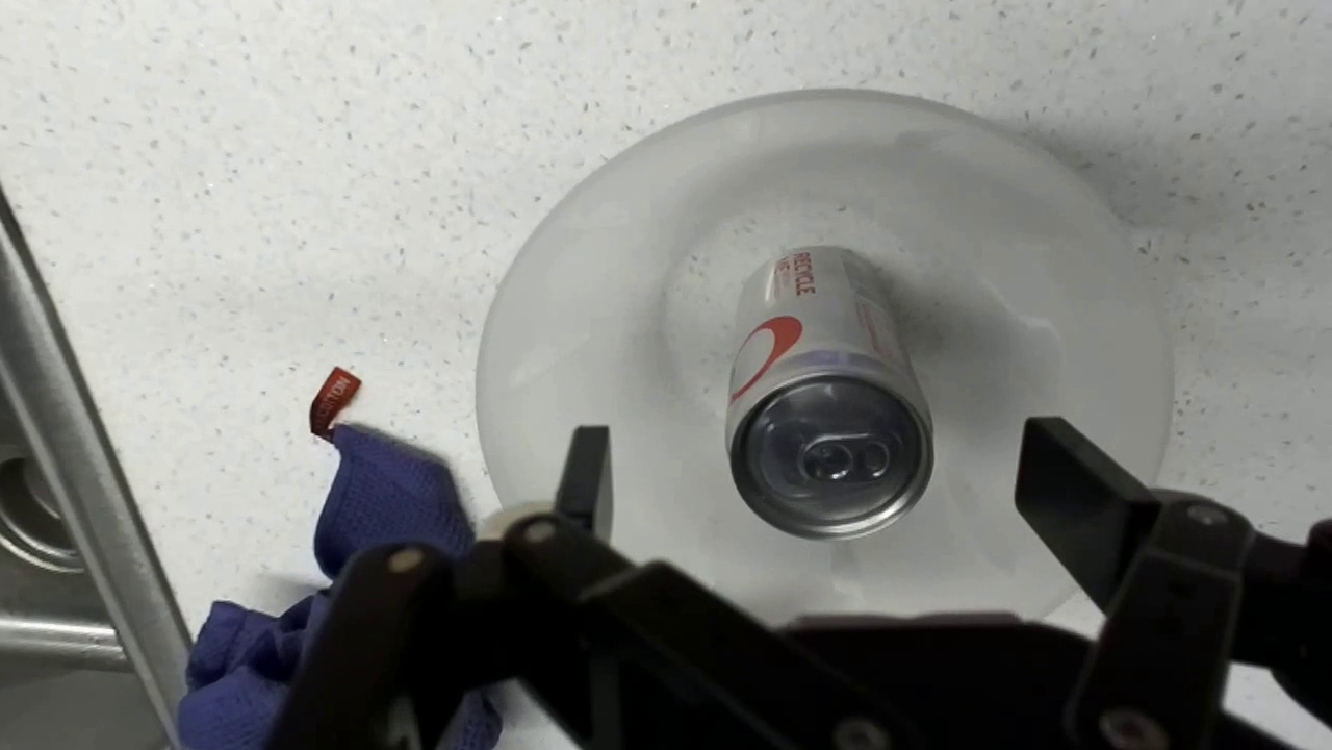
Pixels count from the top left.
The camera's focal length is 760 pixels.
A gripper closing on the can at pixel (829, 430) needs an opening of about 2.1 in.
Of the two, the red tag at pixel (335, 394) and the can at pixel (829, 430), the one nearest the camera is the can.
